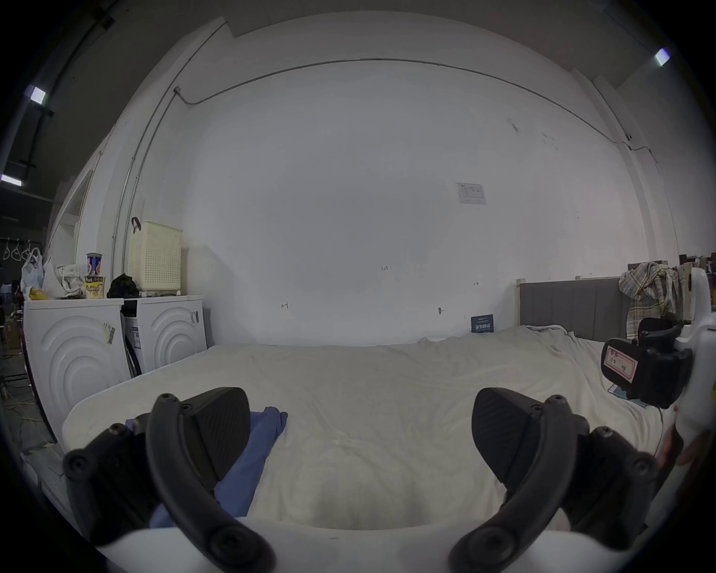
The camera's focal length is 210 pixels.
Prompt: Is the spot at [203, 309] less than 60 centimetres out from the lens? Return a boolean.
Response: false

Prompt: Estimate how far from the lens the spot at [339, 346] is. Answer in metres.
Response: 1.276

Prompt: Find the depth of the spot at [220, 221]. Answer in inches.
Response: 52.5

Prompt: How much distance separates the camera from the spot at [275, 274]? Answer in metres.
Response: 1.309

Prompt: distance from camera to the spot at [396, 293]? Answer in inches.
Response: 50.3

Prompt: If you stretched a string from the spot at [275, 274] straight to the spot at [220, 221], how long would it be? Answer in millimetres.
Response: 645

